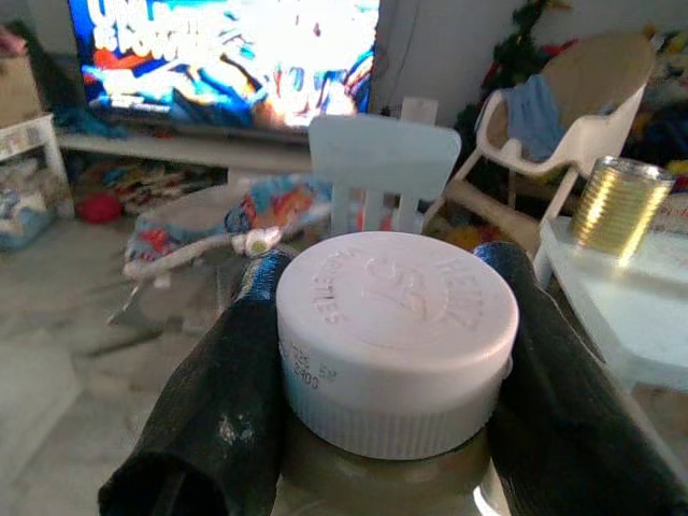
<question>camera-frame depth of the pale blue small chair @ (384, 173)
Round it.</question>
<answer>Around 101 centimetres.</answer>
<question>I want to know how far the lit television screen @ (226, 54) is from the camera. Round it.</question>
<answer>Approximately 150 centimetres.</answer>
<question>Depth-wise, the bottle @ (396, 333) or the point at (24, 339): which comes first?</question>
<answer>The bottle @ (396, 333) sits closer.</answer>
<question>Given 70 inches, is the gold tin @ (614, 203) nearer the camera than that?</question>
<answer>yes</answer>
